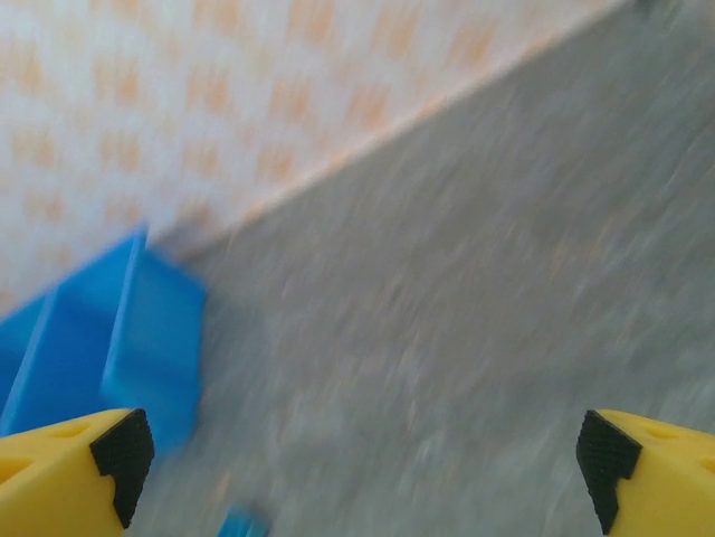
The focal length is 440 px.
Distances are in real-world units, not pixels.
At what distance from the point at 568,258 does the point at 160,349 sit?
0.397 metres

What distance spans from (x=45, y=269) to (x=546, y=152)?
0.704 m

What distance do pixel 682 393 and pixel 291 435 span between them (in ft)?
0.974

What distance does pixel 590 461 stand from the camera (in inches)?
3.54

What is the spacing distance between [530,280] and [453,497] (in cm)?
17.4

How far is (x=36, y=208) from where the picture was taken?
0.571 meters

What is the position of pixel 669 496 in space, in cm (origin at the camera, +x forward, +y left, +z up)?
(6.8, -4.8, -3.6)

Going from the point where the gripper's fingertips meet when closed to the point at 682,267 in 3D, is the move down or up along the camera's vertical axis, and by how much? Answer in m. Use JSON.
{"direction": "up", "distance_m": 0.033}

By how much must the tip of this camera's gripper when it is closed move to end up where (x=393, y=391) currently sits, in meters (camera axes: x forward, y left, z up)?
(0.269, -0.026, -0.069)

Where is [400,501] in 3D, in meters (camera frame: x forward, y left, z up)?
(0.315, -0.028, -0.171)

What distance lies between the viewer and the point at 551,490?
10.77 inches

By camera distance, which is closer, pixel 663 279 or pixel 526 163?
pixel 663 279

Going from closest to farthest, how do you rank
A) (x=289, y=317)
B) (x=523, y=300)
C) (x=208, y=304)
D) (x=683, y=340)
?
(x=683, y=340) < (x=523, y=300) < (x=289, y=317) < (x=208, y=304)

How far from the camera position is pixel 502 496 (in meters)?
0.285

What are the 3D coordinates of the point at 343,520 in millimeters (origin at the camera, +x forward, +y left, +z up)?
(327, 14, -193)

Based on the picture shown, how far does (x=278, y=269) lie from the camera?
51.5 cm

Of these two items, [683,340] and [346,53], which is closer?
[683,340]

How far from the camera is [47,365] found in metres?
0.472

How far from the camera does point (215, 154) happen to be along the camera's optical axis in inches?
21.99

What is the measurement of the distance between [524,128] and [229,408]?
1.354ft

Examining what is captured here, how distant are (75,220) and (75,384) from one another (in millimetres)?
234

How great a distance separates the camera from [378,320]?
407 millimetres

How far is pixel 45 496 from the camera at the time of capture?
0.065m

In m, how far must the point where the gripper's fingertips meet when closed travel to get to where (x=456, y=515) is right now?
0.248

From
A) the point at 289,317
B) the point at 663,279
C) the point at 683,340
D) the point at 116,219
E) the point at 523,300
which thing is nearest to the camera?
the point at 683,340

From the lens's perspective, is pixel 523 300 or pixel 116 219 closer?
pixel 523 300

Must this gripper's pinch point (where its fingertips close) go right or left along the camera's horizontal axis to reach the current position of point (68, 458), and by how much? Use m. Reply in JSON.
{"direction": "left", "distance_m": 0.048}
